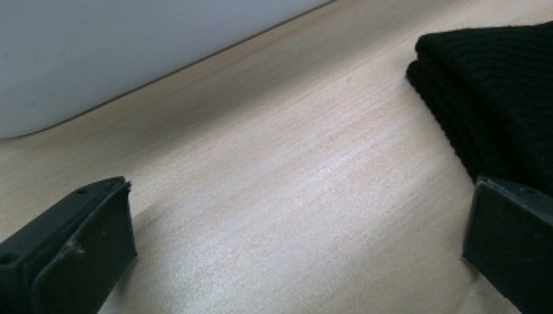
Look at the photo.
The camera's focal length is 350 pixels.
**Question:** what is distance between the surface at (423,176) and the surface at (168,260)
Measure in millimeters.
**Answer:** 80 mm

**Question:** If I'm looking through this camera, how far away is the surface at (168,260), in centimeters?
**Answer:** 9.2 cm

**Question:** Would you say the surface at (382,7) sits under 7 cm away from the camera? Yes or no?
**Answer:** no

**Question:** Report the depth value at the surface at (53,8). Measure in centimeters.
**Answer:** 7.8 cm

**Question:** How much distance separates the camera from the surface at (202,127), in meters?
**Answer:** 0.113 m

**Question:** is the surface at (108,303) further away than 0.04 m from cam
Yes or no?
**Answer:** yes

